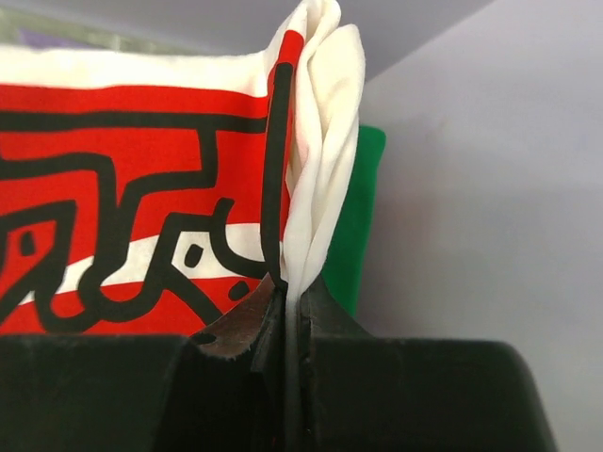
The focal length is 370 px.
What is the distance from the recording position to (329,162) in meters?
0.12

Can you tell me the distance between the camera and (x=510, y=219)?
198mm

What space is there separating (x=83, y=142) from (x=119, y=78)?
0.112 feet

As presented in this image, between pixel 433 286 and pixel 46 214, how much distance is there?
0.726 feet

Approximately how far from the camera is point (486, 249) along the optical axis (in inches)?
8.29

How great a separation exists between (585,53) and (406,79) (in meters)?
0.13

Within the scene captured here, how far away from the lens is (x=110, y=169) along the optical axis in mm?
170

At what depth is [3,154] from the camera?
0.16 metres

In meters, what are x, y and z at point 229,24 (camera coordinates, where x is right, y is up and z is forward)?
(-0.054, 0.134, 0.247)

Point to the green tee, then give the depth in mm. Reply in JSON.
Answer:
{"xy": [357, 217], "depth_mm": 228}

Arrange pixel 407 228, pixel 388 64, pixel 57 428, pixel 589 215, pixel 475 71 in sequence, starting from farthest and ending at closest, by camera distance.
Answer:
1. pixel 388 64
2. pixel 407 228
3. pixel 475 71
4. pixel 589 215
5. pixel 57 428

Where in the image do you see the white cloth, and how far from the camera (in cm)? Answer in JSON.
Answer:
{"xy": [316, 141], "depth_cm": 12.1}

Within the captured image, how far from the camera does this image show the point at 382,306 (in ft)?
0.97

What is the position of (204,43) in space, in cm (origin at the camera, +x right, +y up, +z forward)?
(-7.6, 13.2, 27.0)

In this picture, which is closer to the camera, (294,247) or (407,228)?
(294,247)

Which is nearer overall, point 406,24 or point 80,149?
point 80,149

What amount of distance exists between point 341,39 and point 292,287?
0.09 meters

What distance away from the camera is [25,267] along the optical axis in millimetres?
159

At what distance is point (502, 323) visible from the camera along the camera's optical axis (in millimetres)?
199
